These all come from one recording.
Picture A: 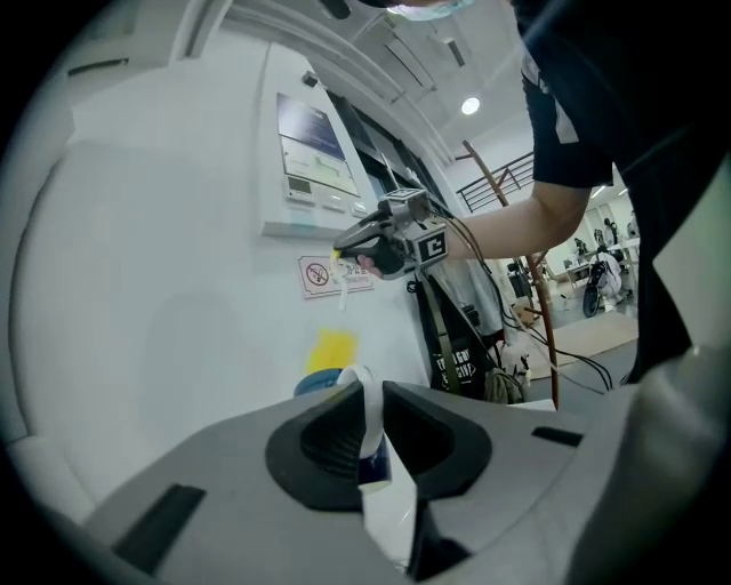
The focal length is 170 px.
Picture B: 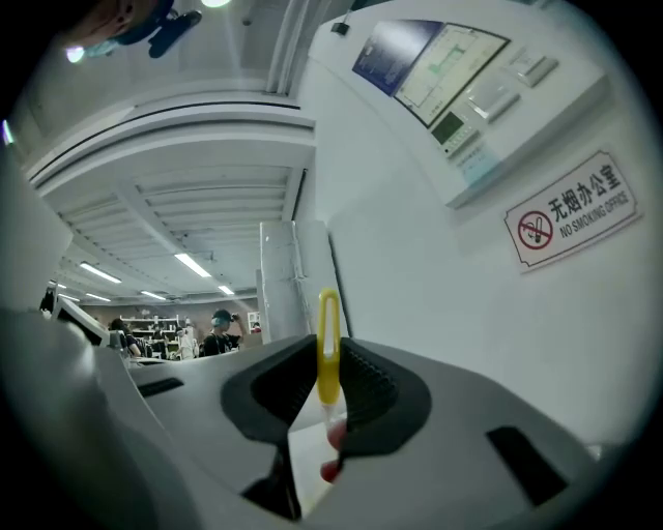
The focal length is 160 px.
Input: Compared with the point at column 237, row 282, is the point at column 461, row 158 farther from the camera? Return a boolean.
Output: false
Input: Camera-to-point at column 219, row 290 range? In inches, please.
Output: approximately 189.5 inches
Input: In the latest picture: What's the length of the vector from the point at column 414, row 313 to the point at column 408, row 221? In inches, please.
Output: approximately 10.4 inches
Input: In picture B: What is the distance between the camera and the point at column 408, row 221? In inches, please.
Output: approximately 16.3 inches
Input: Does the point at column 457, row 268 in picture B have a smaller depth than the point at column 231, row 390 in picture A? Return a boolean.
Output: false
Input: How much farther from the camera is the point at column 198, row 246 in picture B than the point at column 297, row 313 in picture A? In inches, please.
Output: 78.4 inches
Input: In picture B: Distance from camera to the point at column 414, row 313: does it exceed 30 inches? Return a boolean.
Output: false
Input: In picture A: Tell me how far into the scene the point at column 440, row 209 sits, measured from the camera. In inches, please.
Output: approximately 109.7 inches
